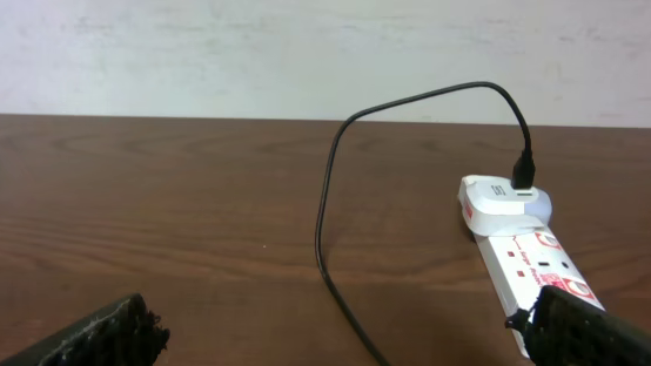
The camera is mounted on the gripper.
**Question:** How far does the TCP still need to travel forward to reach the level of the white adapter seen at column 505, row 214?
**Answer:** About 20.8 centimetres.

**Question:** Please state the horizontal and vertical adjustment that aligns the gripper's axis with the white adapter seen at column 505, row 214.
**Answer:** Right: 14.2 centimetres, down: 8.0 centimetres.

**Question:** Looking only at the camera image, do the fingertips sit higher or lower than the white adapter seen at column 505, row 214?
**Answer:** Lower.

